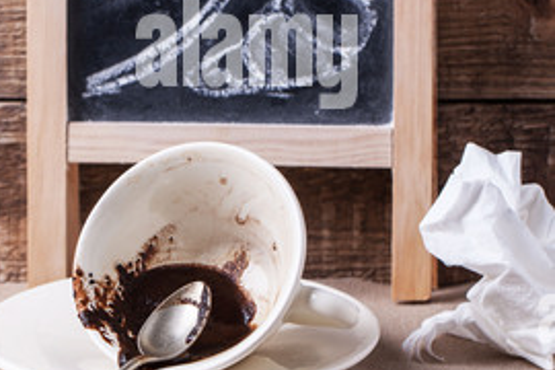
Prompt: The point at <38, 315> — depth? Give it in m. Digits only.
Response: 0.677

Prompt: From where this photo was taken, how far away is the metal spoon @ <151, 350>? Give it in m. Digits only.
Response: 0.630

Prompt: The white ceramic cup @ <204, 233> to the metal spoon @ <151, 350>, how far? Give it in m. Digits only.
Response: 0.066

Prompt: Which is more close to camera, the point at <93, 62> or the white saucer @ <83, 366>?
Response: white saucer @ <83, 366>

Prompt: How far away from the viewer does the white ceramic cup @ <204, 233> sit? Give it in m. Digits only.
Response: 0.680

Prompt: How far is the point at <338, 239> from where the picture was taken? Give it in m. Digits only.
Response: 0.784

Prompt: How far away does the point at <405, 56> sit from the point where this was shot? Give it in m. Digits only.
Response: 0.736

